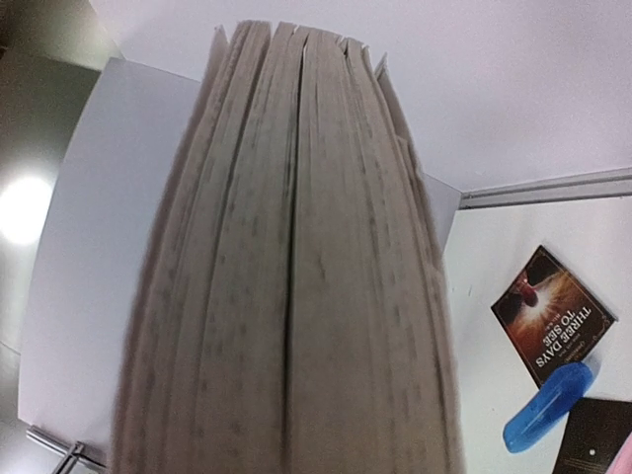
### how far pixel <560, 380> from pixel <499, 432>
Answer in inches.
6.6 inches

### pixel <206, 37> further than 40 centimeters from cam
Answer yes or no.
yes

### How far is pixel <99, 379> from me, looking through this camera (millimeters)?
691 millimeters

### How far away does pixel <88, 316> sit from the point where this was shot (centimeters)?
68.5 centimeters

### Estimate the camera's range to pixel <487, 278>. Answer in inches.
24.2 inches

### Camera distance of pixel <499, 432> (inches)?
16.7 inches

